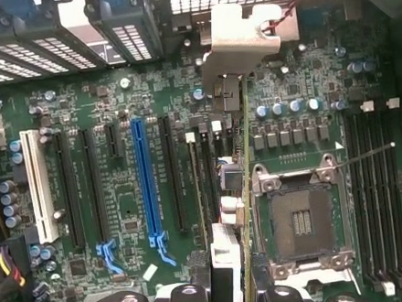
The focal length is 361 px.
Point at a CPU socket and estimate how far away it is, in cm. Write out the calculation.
Location: (300, 223)
Edges: (298, 188), (305, 259)
Apparent size = √((305 − 298)² + (259 − 188)²) = 71 px
Actual size ≈ 5.7 cm
Distance from the camera = focal length × actual size / apparent size = 361 × 5.7 / 71 = 29.0 cm
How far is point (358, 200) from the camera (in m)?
0.29
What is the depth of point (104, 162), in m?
0.28
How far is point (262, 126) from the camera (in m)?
0.28
